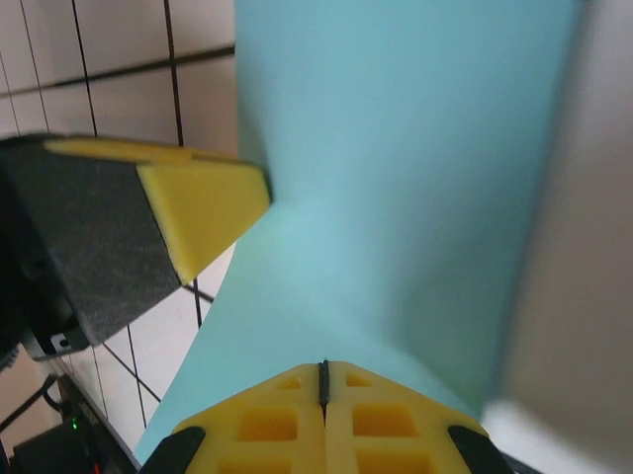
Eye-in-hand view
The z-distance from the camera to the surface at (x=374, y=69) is 9.4 centimetres.
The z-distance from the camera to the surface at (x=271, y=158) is 12.7 centimetres.
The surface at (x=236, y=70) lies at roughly 12.8 centimetres from the camera.
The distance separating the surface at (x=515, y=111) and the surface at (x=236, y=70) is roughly 9.0 centimetres.
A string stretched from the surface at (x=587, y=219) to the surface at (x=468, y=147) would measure 2.6 centimetres.
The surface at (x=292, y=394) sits 7.4 centimetres from the camera.
